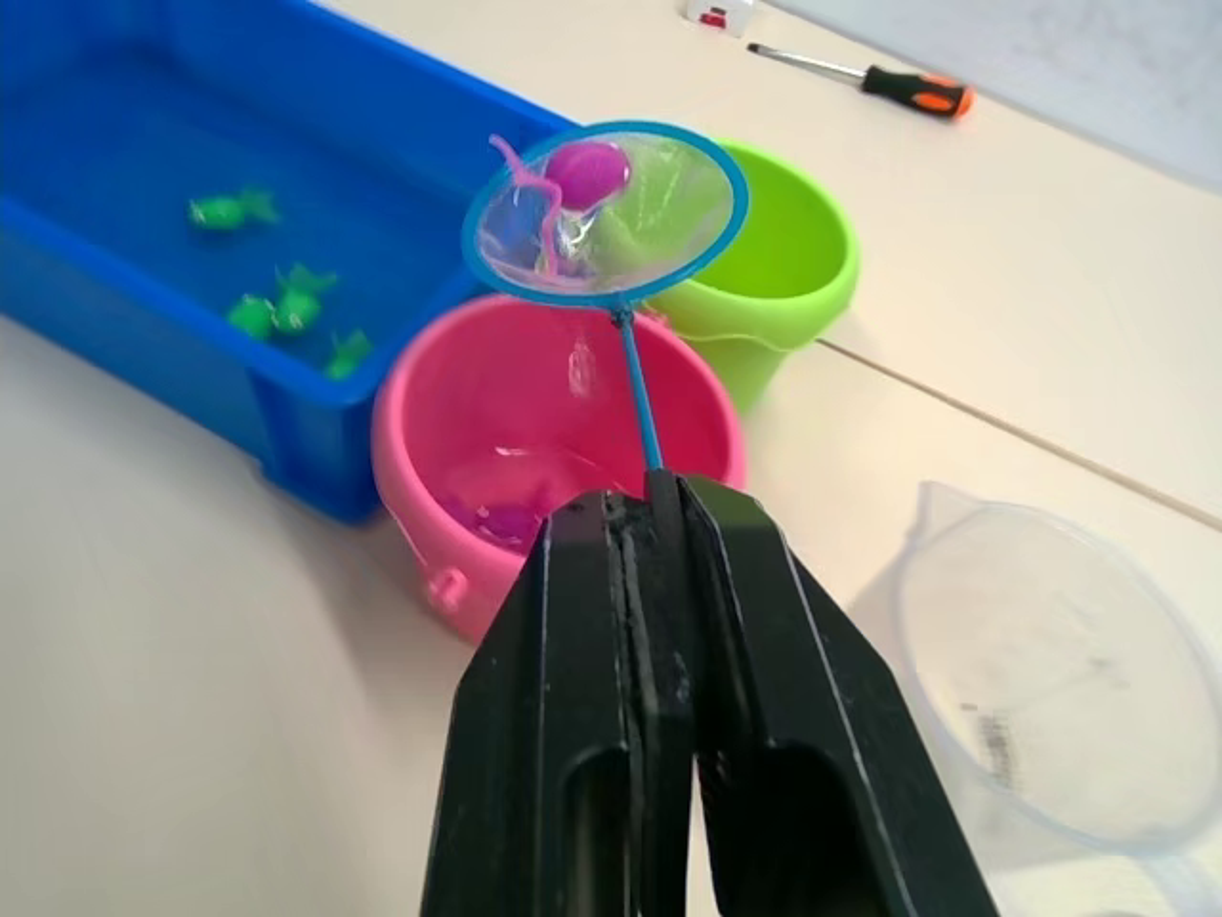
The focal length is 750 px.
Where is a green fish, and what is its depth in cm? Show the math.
Pixel: (222, 214)
Endpoints: (190, 219), (272, 203)
Size in pixels = sqrt((272 - 190)**2 + (219 - 203)**2) = 84 px
Actual size ~ 3.8 cm
Distance from the camera = focal length * actual size / size in pixels = 750 * 3.8 / 84 = 33.9 cm
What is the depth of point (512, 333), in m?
0.246
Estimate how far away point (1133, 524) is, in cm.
37.5
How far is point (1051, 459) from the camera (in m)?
0.390
